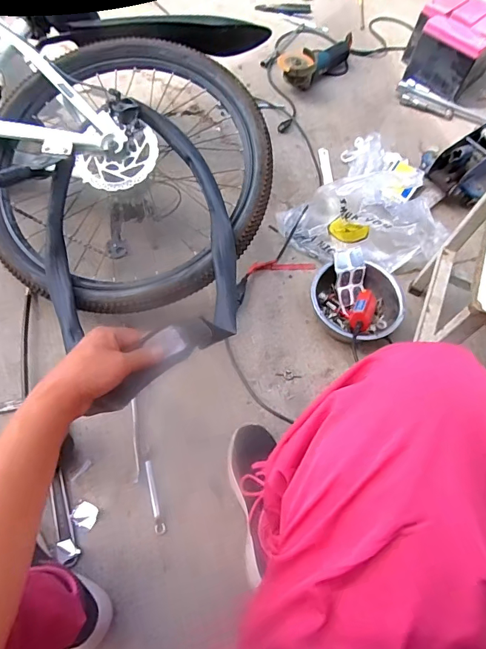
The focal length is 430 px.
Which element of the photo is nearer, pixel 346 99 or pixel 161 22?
pixel 161 22

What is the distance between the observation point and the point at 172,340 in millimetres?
476

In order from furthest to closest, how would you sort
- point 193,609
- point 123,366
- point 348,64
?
point 348,64, point 193,609, point 123,366

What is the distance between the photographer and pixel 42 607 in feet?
1.58

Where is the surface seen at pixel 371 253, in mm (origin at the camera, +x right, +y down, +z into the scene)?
(286, -158, 948)

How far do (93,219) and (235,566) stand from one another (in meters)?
0.68

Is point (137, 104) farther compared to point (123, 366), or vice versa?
point (137, 104)

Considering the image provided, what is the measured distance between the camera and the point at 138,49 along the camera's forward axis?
0.90m

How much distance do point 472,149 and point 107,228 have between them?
2.817 ft

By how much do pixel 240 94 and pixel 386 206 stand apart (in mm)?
378

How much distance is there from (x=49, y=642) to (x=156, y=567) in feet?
0.65

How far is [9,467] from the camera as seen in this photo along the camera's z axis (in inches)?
12.65

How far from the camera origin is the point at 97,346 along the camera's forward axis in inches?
16.64

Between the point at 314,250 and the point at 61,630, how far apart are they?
0.79 m

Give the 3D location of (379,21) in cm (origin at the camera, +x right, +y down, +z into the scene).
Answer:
(47.1, -104.8, 147.8)

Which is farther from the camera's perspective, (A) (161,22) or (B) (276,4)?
(B) (276,4)

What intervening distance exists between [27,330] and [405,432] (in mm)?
739

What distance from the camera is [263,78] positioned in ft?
4.13

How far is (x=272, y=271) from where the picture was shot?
935 mm

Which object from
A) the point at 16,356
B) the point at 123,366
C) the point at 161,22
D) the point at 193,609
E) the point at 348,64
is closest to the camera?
the point at 123,366

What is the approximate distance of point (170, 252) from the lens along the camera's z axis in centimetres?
95.5

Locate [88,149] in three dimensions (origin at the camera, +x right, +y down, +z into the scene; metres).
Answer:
(-0.288, -0.326, 0.795)

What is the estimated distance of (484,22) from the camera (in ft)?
3.96
